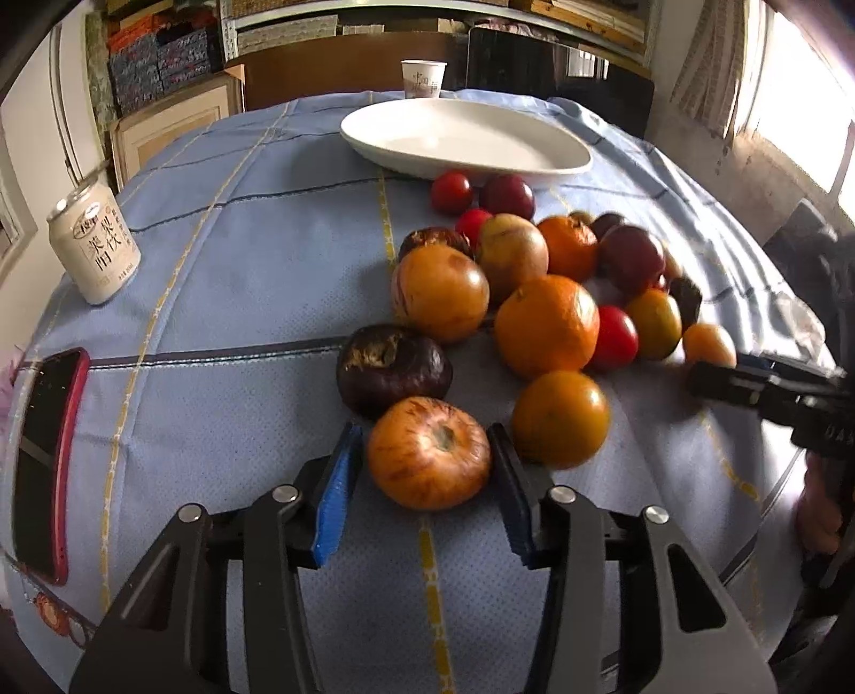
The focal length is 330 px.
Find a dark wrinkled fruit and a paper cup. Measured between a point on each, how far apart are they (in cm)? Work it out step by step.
Dark wrinkled fruit: at (387, 364), depth ~ 12.8 cm
Paper cup: at (422, 76), depth ~ 37.6 cm
Offset in the image plane ~ 43.2 cm
Depth offset = 37.6 - 12.8 = 24.8 cm
Distance = sqrt(offset in the image plane**2 + depth offset**2) = sqrt(43.2**2 + 24.8**2) = 49.8 cm
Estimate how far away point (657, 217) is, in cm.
27.0
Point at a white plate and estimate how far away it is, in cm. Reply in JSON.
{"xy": [422, 138], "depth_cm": 30.7}
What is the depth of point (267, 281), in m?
0.18
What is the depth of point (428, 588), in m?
0.09
